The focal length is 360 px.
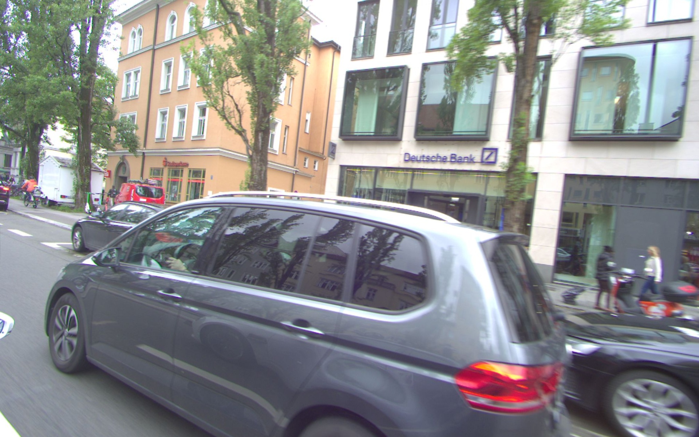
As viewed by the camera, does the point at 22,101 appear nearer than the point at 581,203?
No

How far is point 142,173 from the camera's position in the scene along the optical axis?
30.0m

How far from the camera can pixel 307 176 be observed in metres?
30.8

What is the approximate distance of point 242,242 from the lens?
2.16 m

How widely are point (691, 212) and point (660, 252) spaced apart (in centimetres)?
354

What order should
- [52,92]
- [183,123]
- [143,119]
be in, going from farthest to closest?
[143,119] > [183,123] > [52,92]

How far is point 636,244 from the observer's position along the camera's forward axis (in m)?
12.3

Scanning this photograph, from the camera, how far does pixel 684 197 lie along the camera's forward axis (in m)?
11.7

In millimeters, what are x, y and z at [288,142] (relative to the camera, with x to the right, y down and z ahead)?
(-4999, -6629, 28774)

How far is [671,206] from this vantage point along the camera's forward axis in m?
11.9

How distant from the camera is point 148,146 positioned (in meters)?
29.8

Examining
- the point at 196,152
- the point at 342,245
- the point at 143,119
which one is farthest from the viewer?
the point at 143,119

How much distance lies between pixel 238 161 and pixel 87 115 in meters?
8.87

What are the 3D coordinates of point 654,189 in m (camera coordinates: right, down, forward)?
(10.21, -1.26, 12.08)

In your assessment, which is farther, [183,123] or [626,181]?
[183,123]

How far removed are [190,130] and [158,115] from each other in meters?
5.13

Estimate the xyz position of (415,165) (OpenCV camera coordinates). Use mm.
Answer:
(2826, -2679, 15847)

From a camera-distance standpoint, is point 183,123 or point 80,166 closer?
point 80,166

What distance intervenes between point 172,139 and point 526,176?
26.8 m

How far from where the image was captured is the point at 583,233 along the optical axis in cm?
5184

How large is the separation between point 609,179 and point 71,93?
80.7 ft

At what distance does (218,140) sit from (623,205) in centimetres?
2237

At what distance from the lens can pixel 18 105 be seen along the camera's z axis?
20967mm
